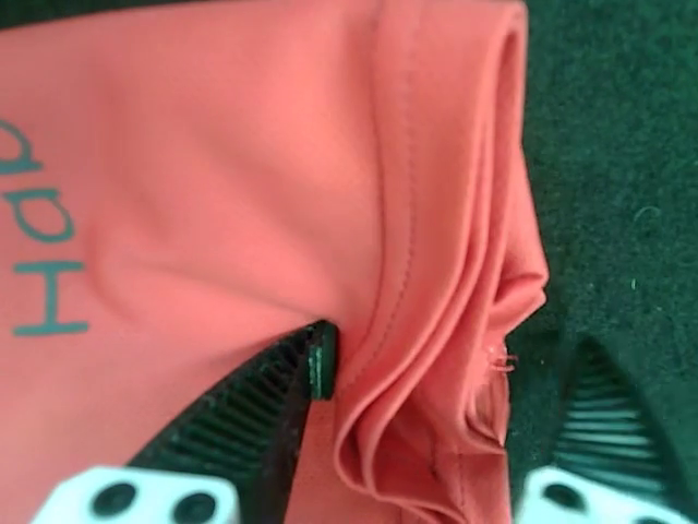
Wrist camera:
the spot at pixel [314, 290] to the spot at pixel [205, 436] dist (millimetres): 43
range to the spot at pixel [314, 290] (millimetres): 121
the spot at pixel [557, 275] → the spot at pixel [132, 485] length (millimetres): 99
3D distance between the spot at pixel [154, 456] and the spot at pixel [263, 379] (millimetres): 26
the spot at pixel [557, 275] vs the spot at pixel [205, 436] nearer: spot at pixel [205, 436]
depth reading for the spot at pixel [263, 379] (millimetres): 105
